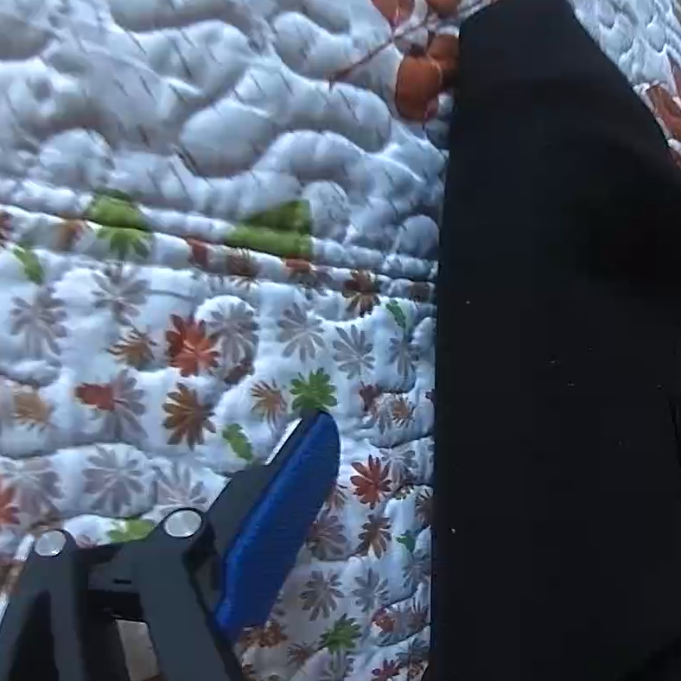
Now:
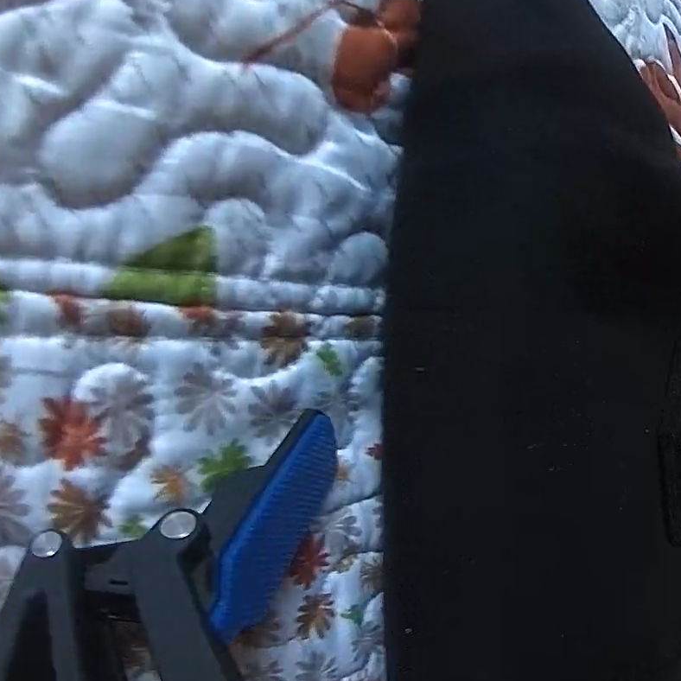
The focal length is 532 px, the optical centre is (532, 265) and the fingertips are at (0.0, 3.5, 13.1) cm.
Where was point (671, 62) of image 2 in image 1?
[675, 86]
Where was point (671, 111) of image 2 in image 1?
[677, 128]
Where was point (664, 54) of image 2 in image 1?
[668, 79]
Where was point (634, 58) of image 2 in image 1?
[638, 82]
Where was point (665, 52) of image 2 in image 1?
[668, 77]
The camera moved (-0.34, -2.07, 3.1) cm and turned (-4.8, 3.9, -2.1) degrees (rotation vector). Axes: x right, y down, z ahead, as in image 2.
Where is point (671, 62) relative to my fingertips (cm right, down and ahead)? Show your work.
In image 1: (675, 86)
Lens distortion: too large to triangulate
Depth ≈ 25.6 cm
Right of the camera ≈ 7.2 cm
Down from the camera ≈ -10.6 cm
Offset = (right, down, depth) − fingertips = (7.2, -10.6, 25.6) − (0.0, 3.5, 13.1) = (7.2, -14.1, 12.5) cm
If I closed now, would that point be between the fingertips? no
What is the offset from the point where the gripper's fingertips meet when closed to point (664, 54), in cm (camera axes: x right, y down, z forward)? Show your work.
In image 1: (668, 79)
Lens distortion: too large to triangulate
Depth ≈ 24.8 cm
Right of the camera ≈ 6.7 cm
Down from the camera ≈ -10.7 cm
Offset = (right, down, depth) − fingertips = (6.7, -10.7, 24.8) − (0.0, 3.5, 13.1) = (6.7, -14.2, 11.7) cm
If I closed now, would that point be between the fingertips? no
